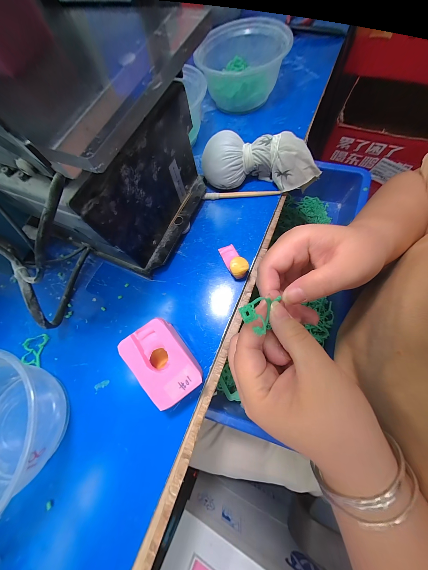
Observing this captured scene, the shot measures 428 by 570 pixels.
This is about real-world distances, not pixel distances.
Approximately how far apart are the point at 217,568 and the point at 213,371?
29.5cm

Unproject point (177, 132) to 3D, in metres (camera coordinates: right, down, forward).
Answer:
(-0.036, -0.149, 0.190)

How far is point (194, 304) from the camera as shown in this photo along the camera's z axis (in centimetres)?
22.1

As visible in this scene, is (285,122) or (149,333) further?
(285,122)

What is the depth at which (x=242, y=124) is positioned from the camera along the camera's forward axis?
0.306 metres

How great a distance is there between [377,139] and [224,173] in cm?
38.8

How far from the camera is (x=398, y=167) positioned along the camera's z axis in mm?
420

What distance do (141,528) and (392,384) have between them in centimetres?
24.5

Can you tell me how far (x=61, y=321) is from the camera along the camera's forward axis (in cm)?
23.0

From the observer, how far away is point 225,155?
23.0 cm

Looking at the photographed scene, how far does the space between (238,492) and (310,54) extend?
2.694 feet

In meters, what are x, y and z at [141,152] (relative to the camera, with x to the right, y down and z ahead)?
(-0.059, -0.109, 0.159)

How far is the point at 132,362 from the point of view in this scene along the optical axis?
0.168 meters

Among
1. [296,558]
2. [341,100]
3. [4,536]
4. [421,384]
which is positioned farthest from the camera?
[341,100]

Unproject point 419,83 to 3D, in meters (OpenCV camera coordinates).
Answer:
(0.519, -0.509, 0.491)

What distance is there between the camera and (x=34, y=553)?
169mm

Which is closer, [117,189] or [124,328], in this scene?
[117,189]

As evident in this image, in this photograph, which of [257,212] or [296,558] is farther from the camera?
[296,558]

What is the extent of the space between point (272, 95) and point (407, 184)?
0.237 meters

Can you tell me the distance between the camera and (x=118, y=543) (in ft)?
0.538

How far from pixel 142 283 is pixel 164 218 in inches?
3.25

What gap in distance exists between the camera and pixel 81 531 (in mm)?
170

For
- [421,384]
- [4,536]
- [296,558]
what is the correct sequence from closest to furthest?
1. [421,384]
2. [4,536]
3. [296,558]
